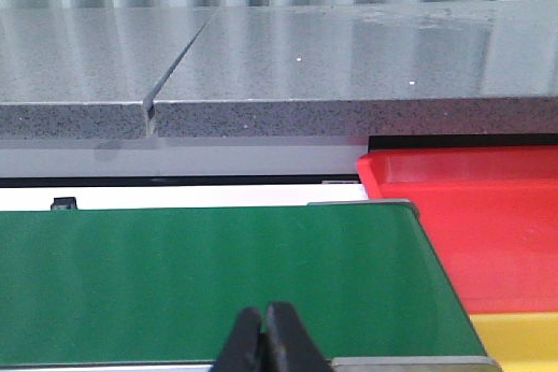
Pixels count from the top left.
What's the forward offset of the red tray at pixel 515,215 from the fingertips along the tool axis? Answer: 36.5 centimeters.
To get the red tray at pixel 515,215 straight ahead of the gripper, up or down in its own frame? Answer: Down.
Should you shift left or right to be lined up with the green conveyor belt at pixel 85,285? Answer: Left.
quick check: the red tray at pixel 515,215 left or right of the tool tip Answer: Right.
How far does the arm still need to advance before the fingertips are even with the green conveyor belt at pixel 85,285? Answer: 17.2 centimeters.
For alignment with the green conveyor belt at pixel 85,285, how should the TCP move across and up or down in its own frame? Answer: Left by 10.5 centimeters, down by 8.2 centimeters.
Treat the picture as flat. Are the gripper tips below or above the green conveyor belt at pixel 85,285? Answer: Below.
